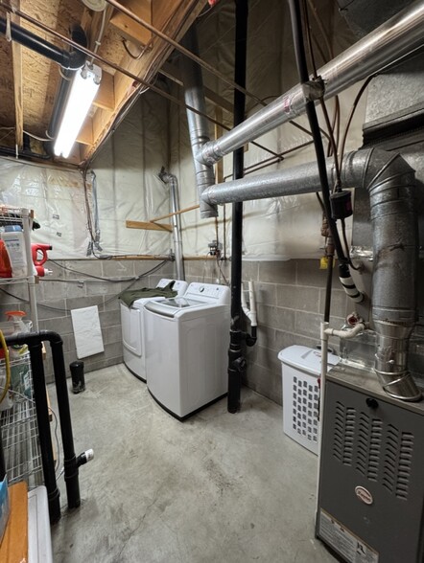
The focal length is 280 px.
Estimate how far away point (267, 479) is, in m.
1.537
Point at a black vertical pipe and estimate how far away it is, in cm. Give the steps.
Location: (43, 429)
Endpoints: (34, 341), (55, 521)
Size in pixels = sqrt((55 - 34)^2 + (521 - 341)^2) = 181 px
Physical size ≈ 82.0 cm
Distance = focal length * physical size / size in pixels = 280 * 82.0 / 181 = 126.9 cm
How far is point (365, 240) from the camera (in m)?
1.275
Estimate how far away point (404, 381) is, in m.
1.007
